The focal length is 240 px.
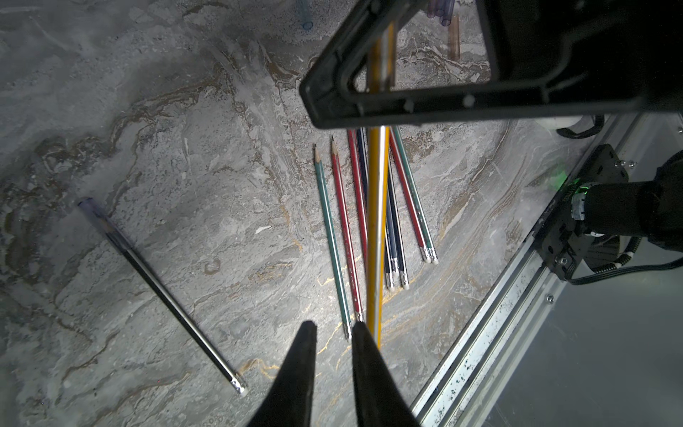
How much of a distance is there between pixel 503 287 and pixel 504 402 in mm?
128

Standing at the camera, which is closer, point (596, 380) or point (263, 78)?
point (263, 78)

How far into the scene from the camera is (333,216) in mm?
242

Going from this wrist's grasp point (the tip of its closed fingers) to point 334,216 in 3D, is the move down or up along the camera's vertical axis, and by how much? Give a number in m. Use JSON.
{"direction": "up", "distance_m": 0.037}

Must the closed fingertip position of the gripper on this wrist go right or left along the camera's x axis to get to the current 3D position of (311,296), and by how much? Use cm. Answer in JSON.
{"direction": "left", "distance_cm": 2.4}

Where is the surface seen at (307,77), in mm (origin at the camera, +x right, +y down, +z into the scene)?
(-9, -39, 79)

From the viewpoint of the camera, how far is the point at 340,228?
0.24 meters

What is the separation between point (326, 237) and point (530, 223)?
27.8cm

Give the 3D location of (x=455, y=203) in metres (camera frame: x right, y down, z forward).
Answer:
(0.141, 0.002, 0.284)

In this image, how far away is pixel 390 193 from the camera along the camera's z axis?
0.843 feet

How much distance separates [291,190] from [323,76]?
0.16 metres

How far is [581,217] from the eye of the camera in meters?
0.32

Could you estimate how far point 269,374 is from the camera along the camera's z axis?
221mm

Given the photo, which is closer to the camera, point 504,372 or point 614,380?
point 504,372

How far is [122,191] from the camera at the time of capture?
195 millimetres

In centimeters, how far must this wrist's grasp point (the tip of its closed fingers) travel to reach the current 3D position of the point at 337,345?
16.6

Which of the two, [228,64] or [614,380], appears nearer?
[228,64]

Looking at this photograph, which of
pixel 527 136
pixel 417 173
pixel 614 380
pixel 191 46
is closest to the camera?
pixel 191 46

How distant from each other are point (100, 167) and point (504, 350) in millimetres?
455

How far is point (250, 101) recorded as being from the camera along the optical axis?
0.22 meters

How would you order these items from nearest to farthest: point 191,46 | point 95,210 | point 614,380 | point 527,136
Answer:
point 95,210
point 191,46
point 527,136
point 614,380

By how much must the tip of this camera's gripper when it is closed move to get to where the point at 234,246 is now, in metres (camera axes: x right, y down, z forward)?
(-0.092, -0.013, 0.120)

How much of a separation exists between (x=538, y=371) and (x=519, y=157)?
0.26m

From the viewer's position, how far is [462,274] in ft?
0.93

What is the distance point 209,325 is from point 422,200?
0.24 metres

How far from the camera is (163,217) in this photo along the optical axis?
202mm

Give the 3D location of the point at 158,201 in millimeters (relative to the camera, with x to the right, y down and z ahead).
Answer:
(-150, 0, 201)
